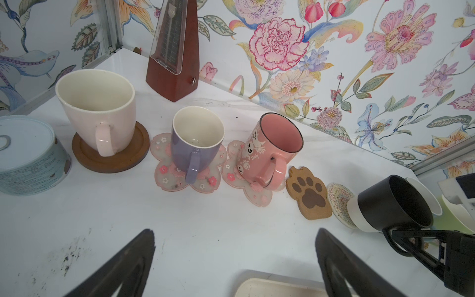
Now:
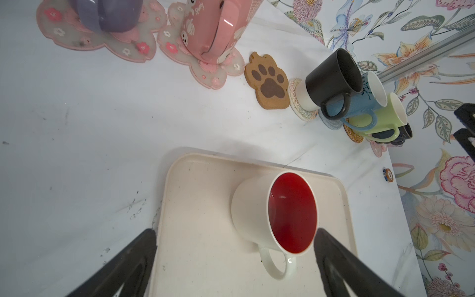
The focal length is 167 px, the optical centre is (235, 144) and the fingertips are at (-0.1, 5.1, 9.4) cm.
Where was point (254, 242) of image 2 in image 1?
out of view
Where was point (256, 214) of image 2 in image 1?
out of view
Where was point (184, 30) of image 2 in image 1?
[241, 165]
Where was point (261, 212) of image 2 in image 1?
out of view
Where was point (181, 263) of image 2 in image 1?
out of view
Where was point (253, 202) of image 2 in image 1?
out of view
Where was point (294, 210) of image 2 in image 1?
out of view
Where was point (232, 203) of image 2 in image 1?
out of view
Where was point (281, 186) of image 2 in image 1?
out of view
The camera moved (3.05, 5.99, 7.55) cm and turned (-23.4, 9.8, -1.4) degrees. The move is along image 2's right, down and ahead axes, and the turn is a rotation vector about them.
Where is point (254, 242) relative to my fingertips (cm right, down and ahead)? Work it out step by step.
Same point in image 1: out of view, so can't triangulate
Depth ≈ 21.3 cm
Right of the camera ≈ 2.5 cm
Down from the camera ≈ 11.7 cm
Offset = (right, down, depth) - fingertips = (2.5, 11.7, 21.3) - (-0.1, 5.1, 9.4) = (2.6, 6.6, 11.9) cm
Is that point where the fingertips would close? no
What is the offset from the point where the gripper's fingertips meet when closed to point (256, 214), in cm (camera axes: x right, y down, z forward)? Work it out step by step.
Same point in image 1: out of view, so can't triangulate
Depth ≈ 18.1 cm
Right of the camera ≈ 2.3 cm
Down from the camera ≈ 7.2 cm
Offset = (right, down, depth) - fingertips = (2.3, 7.2, 18.1) - (-0.1, 5.1, 9.4) = (2.4, 2.1, 8.7) cm
Is that point where the fingertips would close? no
